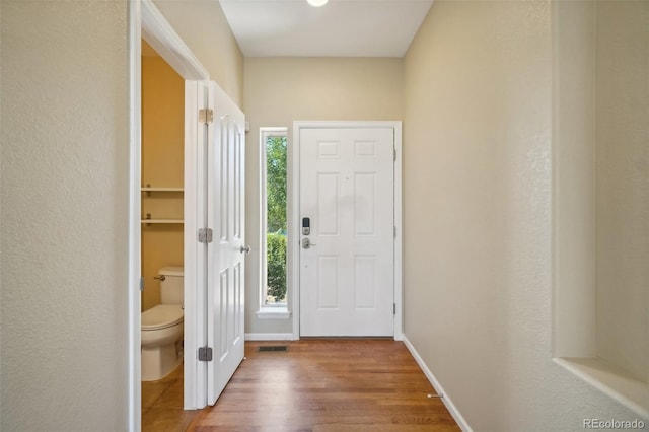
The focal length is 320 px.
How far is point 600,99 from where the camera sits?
1017 mm

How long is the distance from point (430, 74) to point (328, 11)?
87 centimetres

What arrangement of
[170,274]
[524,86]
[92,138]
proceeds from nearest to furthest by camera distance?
[92,138]
[524,86]
[170,274]

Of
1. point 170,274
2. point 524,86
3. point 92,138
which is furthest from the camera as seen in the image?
point 170,274

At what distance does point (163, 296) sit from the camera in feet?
8.77

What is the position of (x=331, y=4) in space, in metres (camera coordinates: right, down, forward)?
(0.05, -1.48, 2.26)

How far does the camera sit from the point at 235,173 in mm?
2439

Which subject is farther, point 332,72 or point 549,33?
point 332,72

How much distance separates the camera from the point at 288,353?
8.97ft

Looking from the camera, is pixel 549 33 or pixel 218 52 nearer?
pixel 549 33

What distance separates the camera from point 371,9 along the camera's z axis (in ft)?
7.59

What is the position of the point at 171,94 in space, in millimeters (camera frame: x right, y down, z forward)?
(-1336, -1061, 2826)

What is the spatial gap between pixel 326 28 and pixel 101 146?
6.90 ft

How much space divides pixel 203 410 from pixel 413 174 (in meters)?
2.26

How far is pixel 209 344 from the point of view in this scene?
6.44ft

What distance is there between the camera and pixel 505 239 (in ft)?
4.40

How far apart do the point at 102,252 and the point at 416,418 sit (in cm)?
183

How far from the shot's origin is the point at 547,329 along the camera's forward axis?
3.56ft

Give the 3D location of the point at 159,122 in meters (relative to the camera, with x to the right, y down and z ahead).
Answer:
(-1.44, -0.82, 2.82)

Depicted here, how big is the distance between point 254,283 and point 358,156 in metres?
1.53

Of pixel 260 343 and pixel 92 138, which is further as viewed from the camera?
pixel 260 343

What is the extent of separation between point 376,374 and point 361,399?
344 millimetres

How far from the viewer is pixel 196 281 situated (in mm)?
1923
